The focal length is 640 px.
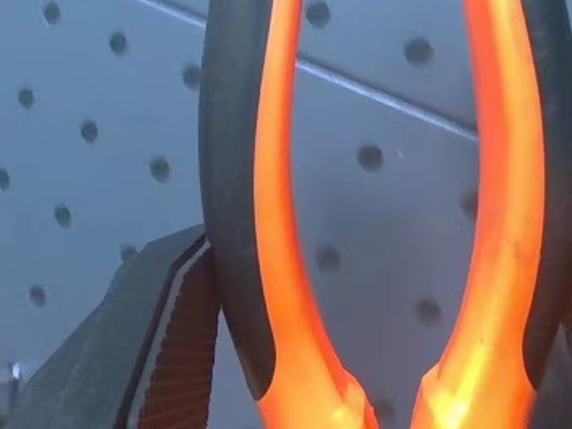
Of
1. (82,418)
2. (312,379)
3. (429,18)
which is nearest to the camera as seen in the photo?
(82,418)

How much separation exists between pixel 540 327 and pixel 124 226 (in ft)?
0.359

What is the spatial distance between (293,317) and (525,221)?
3.1 cm

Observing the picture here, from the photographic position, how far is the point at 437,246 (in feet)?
0.426

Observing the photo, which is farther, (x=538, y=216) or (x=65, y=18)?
(x=65, y=18)

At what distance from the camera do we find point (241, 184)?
0.263ft

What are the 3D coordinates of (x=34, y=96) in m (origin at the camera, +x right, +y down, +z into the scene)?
(-0.067, -0.032, 0.172)

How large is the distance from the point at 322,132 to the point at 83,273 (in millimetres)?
74

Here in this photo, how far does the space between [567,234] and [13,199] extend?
14.7 cm

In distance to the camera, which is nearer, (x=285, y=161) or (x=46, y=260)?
(x=285, y=161)

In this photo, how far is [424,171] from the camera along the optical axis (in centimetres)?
13.0

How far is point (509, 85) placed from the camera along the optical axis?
0.250ft

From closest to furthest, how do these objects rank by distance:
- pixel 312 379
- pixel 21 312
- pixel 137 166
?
pixel 312 379, pixel 137 166, pixel 21 312

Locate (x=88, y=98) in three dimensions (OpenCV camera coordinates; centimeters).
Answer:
(-5.0, -3.0, 16.4)

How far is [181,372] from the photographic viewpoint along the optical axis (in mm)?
77

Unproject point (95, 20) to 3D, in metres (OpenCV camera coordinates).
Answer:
(-0.048, -0.049, 0.162)

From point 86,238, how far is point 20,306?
1.24 inches

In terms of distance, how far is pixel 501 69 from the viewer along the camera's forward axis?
0.077 m

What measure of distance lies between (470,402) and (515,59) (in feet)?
0.139

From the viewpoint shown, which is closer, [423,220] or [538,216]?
[538,216]

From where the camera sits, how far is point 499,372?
0.079 meters

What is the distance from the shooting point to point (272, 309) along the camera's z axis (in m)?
0.082

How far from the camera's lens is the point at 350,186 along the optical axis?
0.137 metres
